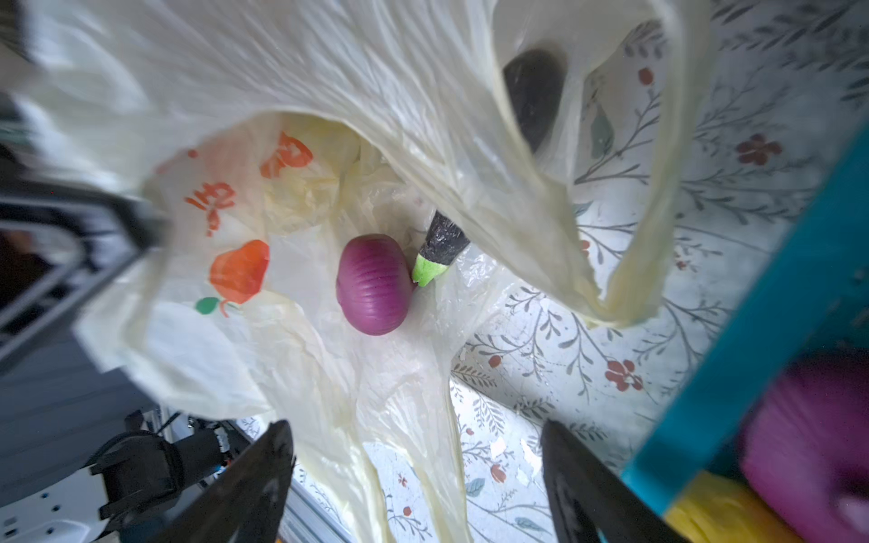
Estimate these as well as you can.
Query: Find: distance between gripper tips and the purple onion at 372,285. Give it in inches. Tell me briefly.
Result: 4.6 inches from the fingertips.
